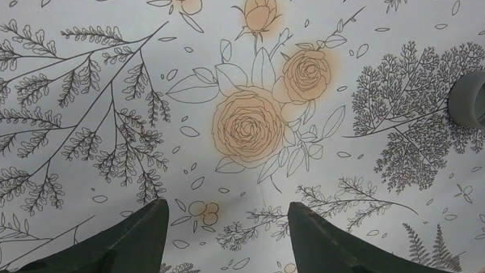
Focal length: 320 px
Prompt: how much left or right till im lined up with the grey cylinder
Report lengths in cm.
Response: Right by 13.5 cm.

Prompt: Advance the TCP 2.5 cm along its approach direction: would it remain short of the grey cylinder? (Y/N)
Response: Y.

